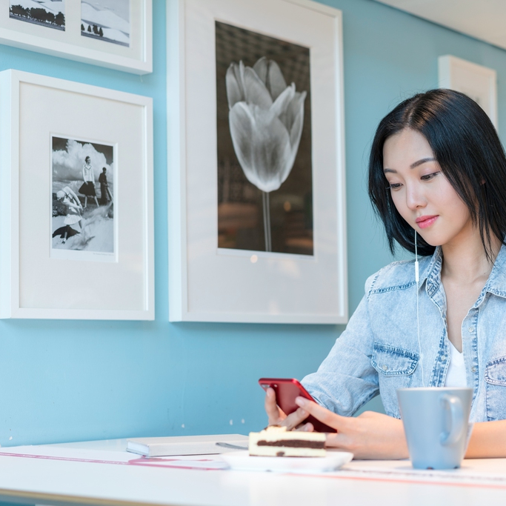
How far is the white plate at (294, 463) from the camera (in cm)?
92.5
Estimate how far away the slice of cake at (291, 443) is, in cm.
97.0
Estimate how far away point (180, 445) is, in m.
1.206
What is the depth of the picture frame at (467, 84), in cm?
250.0
